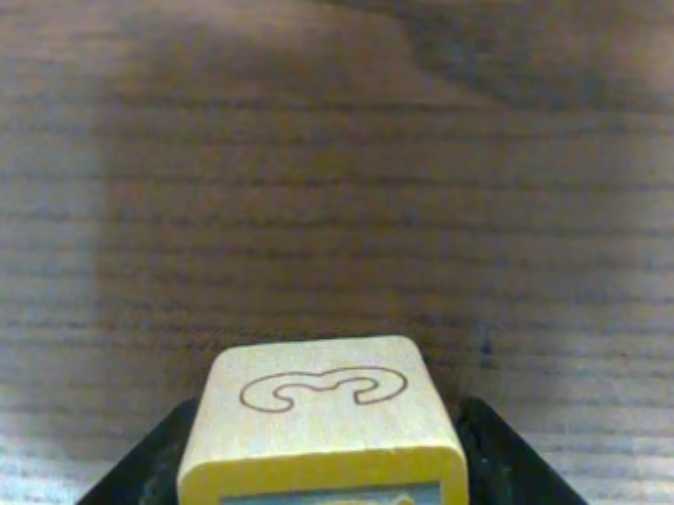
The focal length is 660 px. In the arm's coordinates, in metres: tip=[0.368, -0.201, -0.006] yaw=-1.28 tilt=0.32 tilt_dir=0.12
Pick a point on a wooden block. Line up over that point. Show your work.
Wooden block: pixel (323, 479)
Spot straight below the gripper: (319, 436)
Error right in the picture ≈ -0.001 m
Error up in the picture ≈ 0.010 m, ignoring height (the point only appears below the landing spot because of the viewpoint)
Picture right, in the arm's axes = (cos(yaw), sin(yaw)) = (cos(-1.28), sin(-1.28)) = (0.287, -0.958)
Picture up, in the arm's axes = (-sin(yaw), cos(yaw)) = (0.958, 0.287)
Move = error right × picture right + error up × picture up = -0.001 × (0.287, -0.958) + 0.010 × (0.958, 0.287) = (0.009, 0.004) m
Goal = tip + move = (0.368, -0.201) + (0.009, 0.004) = (0.377, -0.197) m
Distance to move = √(0.009² + 0.004²) = 0.010 m
Lined up before the move (within 0.02 m)? 0.010 < 0.02, so yes
